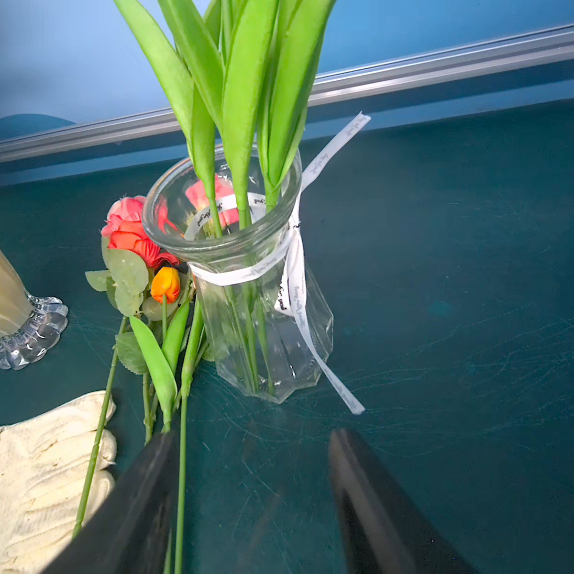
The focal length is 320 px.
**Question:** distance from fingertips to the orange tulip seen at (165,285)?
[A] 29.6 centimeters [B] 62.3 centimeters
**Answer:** A

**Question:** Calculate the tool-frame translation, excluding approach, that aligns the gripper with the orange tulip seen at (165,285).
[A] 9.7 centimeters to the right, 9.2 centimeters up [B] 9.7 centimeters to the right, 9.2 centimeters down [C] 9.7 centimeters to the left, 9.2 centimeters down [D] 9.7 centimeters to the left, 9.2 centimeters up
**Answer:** C

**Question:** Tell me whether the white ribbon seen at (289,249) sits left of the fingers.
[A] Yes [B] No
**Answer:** B

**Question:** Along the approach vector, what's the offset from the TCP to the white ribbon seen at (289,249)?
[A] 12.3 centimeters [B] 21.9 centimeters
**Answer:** A

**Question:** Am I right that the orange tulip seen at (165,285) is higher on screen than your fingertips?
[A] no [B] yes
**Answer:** B

